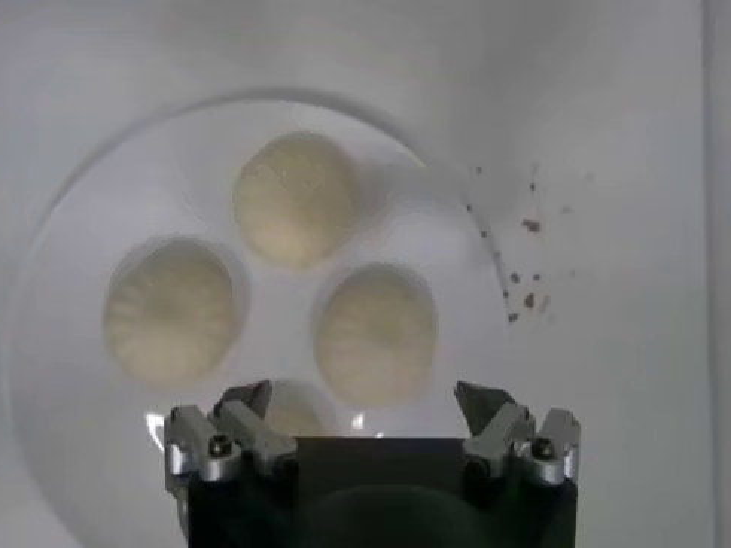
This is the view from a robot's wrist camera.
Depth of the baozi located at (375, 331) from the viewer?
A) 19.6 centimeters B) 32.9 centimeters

B

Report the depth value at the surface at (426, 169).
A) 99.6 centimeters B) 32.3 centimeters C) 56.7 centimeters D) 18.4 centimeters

B

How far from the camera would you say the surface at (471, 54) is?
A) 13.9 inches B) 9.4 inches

A

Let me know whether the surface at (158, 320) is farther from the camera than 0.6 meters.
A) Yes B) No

B

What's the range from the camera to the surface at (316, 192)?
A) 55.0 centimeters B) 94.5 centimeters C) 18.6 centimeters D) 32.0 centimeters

D

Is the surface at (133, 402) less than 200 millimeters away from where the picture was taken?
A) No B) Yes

A

